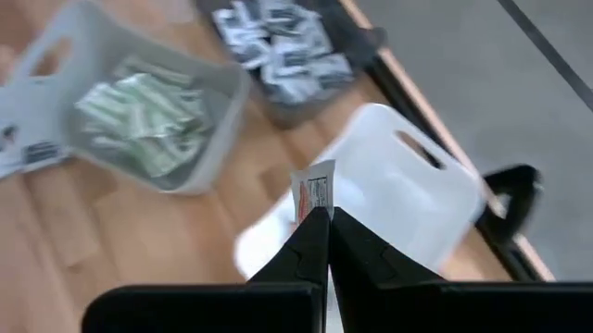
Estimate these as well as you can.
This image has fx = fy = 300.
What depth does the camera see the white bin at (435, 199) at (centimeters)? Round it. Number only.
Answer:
31
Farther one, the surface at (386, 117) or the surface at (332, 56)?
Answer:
surface at (332, 56)
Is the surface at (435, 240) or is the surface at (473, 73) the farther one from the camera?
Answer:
surface at (473, 73)
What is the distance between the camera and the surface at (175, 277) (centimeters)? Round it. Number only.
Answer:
31
